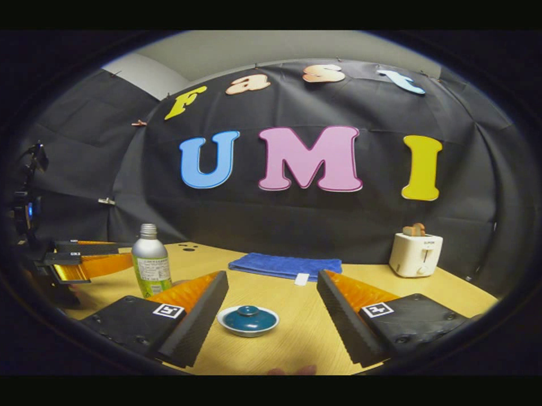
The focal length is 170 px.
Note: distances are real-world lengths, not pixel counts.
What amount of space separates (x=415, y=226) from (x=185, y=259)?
81.5 cm

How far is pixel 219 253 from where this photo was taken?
608 mm

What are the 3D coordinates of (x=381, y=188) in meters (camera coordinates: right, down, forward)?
(0.347, -0.060, 0.452)

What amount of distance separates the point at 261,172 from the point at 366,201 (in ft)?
1.163

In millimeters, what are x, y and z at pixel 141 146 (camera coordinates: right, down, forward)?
(-669, -357, 622)

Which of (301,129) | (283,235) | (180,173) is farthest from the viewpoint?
(180,173)

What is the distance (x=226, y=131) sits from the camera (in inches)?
22.88

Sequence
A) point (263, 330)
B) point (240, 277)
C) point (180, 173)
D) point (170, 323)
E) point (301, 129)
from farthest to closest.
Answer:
point (180, 173) → point (301, 129) → point (240, 277) → point (263, 330) → point (170, 323)

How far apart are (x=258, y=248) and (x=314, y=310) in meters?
0.385

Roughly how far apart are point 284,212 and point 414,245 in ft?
1.415

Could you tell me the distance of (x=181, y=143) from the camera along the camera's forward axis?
26.04 inches

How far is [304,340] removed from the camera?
156mm

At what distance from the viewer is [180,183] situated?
683 millimetres

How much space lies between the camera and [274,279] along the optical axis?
0.420 meters

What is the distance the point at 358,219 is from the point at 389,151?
0.286m

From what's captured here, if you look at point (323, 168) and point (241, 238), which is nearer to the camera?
point (323, 168)

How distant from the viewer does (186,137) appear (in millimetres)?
653

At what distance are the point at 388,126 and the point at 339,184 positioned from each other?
0.322m

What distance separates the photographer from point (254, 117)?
54.0 centimetres

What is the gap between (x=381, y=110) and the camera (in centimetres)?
39.9

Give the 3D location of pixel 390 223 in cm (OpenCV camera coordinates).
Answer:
(39.2, 6.5, 45.1)

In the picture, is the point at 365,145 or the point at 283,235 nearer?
the point at 365,145
